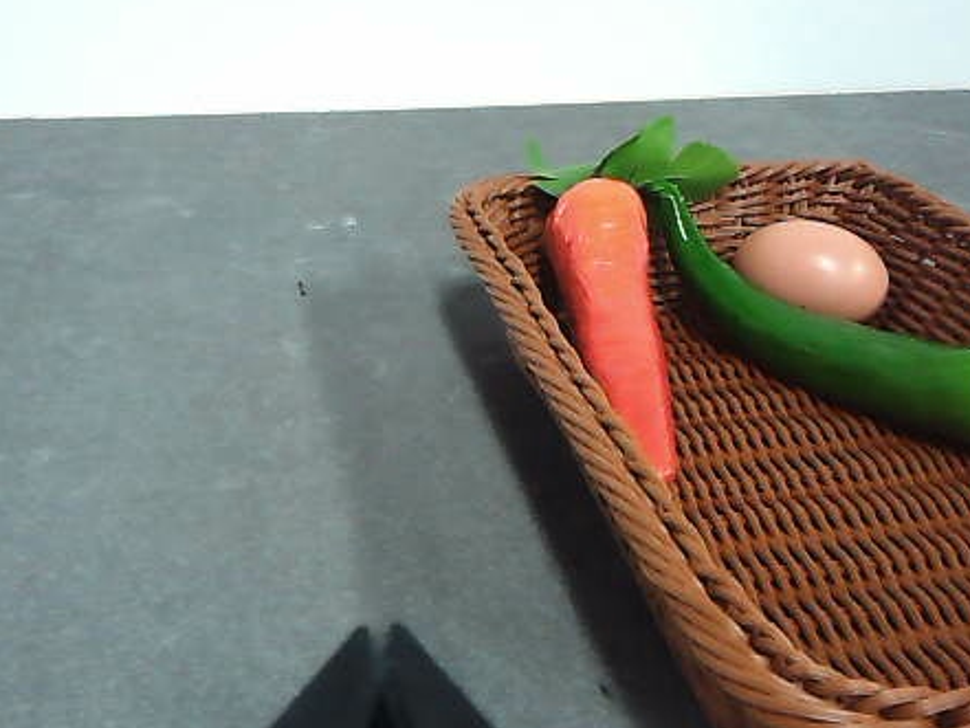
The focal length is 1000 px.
**Question:** Sanity check: how long is the egg really?
[a] 0.057 metres [b] 0.114 metres
**Answer:** [a] 0.057 metres

**Question:** Looking at this photo, is the carrot at (597, 225) or the green pepper farther from where the picture was taken?
[a] the carrot [b] the green pepper
**Answer:** [a] the carrot

**Question:** Find the distance between the wicker basket and the camera.
[a] 0.144 metres [b] 0.205 metres [c] 0.292 metres [d] 0.415 metres
**Answer:** [c] 0.292 metres

